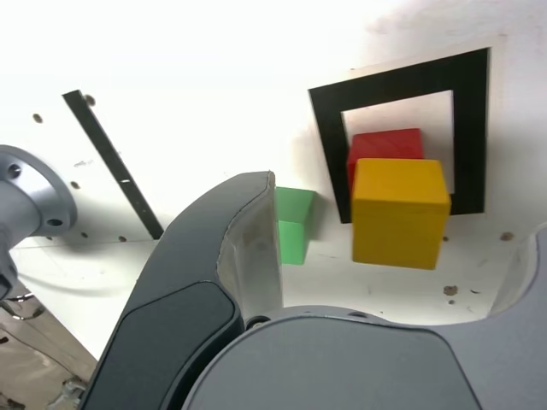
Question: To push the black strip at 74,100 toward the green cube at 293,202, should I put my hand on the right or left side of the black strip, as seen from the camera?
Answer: Left.

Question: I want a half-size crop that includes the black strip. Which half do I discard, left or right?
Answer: Right.

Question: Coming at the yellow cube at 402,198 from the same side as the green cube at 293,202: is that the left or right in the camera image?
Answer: Left.

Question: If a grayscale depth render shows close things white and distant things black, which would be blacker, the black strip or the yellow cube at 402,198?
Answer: The black strip.

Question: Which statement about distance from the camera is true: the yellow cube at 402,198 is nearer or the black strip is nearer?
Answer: The yellow cube is nearer.

